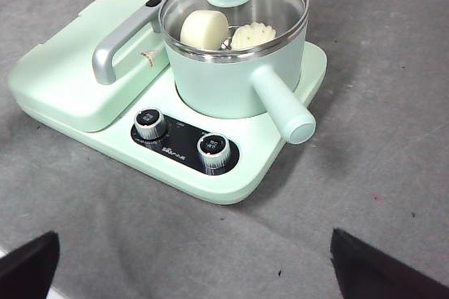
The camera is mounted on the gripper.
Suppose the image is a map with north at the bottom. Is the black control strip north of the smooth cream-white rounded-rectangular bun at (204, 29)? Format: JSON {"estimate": "yes"}
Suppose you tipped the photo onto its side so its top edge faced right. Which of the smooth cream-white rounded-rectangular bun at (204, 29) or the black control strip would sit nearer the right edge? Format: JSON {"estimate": "the smooth cream-white rounded-rectangular bun"}
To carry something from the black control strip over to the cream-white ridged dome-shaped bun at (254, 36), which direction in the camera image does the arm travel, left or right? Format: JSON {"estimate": "right"}
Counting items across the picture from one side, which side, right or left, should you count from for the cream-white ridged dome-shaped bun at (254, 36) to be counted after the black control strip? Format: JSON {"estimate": "left"}
